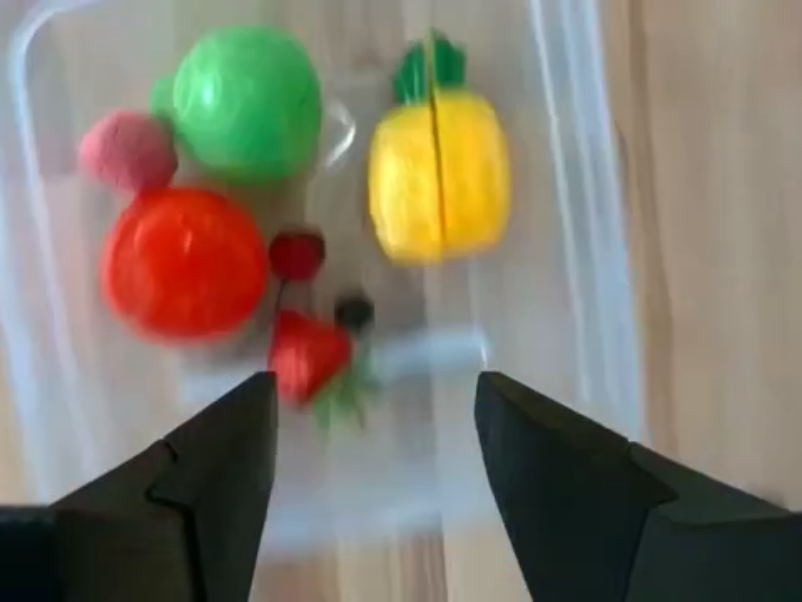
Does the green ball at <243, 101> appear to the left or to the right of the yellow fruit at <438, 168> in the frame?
left
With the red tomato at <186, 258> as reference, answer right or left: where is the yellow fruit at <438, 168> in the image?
right
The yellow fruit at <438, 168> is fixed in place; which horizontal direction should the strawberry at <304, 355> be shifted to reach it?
right
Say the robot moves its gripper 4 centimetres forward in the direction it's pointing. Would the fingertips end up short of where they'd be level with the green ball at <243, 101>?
yes
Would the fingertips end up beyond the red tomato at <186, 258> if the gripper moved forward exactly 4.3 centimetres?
no
